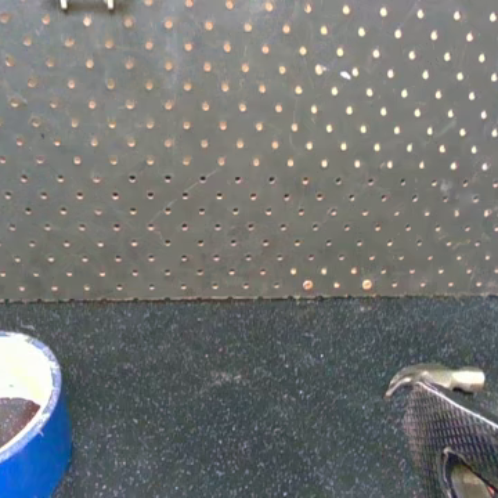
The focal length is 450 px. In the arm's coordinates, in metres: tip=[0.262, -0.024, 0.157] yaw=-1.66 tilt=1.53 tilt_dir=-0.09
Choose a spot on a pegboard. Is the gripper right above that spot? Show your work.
Pegboard: pixel (159, 150)
Spot straight below the gripper: below the picture
Error right in the picture ≈ -0.034 m
Error up in the picture ≈ 0.240 m
Picture right, in the arm's axes = (cos(yaw), sin(yaw)) = (cos(-1.66), sin(-1.66)) = (-0.089, -0.996)
Picture up, in the arm's axes = (-sin(yaw), cos(yaw)) = (0.996, -0.089)
Move = error right × picture right + error up × picture up = -0.034 × (-0.089, -0.996) + 0.240 × (0.996, -0.089) = (0.242, 0.013) m
Goal = tip + move = (0.262, -0.024) + (0.242, 0.013) = (0.504, -0.011) m
Distance to move = √(0.242² + 0.013²) = 0.242 m
Lined up (within 0.02 m)? 0.242 ≥ 0.02, so no
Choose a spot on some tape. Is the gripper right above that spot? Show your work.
Tape: pixel (3, 361)
Spot straight below the gripper: below the picture
Error right in the picture ≈ -0.113 m
Error up in the picture ≈ 0.121 m
Picture right, in the arm's axes = (cos(yaw), sin(yaw)) = (cos(-1.66), sin(-1.66)) = (-0.089, -0.996)
Picture up, in the arm's axes = (-sin(yaw), cos(yaw)) = (0.996, -0.089)
Move = error right × picture right + error up × picture up = -0.113 × (-0.089, -0.996) + 0.121 × (0.996, -0.089) = (0.131, 0.102) m
Goal = tip + move = (0.262, -0.024) + (0.131, 0.102) = (0.393, 0.078) m
Distance to move = √(0.131² + 0.102²) = 0.166 m
Lined up (within 0.02 m)? 0.166 ≥ 0.02, so no
